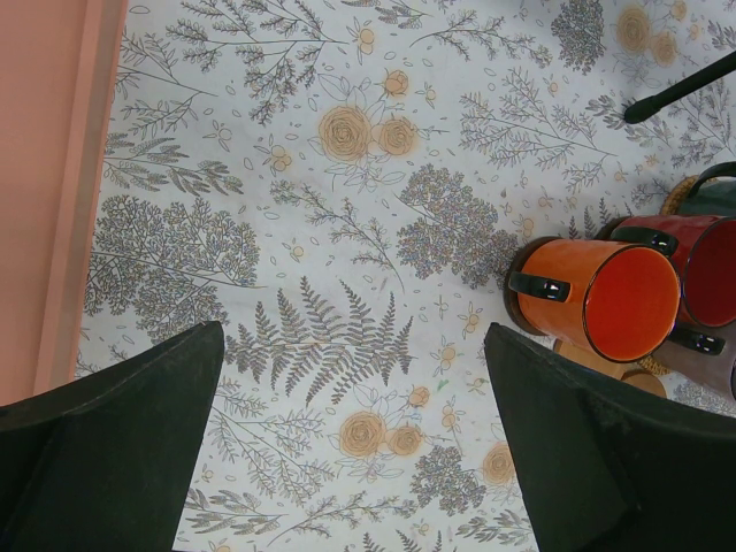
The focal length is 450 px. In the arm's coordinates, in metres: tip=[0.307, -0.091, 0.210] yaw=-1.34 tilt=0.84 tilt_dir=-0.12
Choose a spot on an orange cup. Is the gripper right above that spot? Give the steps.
Orange cup: pixel (602, 296)
Going straight down, the gripper lands at: (265, 279)
Error right in the image ≈ 0.284 m
Error up in the image ≈ -0.020 m
Image right, in the arm's axes = (cos(yaw), sin(yaw)) = (cos(-1.34), sin(-1.34)) = (0.229, -0.973)
Image up, in the arm's axes = (-sin(yaw), cos(yaw)) = (0.973, 0.229)
Move = error right * image right + error up * image up = 0.284 * (0.229, -0.973) + (-0.020) * (0.973, 0.229) = (0.046, -0.281) m
New position = tip + move = (0.307, -0.091) + (0.046, -0.281) = (0.353, -0.372) m
Distance to move = sqrt(0.046^2 + (-0.281)^2) = 0.285 m
Lined up (within 0.02 m)? 0.285 >= 0.02, so no
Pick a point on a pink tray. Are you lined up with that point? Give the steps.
Pink tray: pixel (60, 46)
Going straight down, the gripper lands at: (265, 279)
Error right in the image ≈ -0.117 m
Error up in the image ≈ 0.140 m
Image right, in the arm's axes = (cos(yaw), sin(yaw)) = (cos(-1.34), sin(-1.34)) = (0.229, -0.973)
Image up, in the arm's axes = (-sin(yaw), cos(yaw)) = (0.973, 0.229)
Move = error right * image right + error up * image up = -0.117 * (0.229, -0.973) + 0.140 * (0.973, 0.229) = (0.109, 0.146) m
New position = tip + move = (0.307, -0.091) + (0.109, 0.146) = (0.416, 0.055) m
Distance to move = sqrt(0.109^2 + 0.146^2) = 0.182 m
Lined up (within 0.02 m)? 0.182 >= 0.02, so no
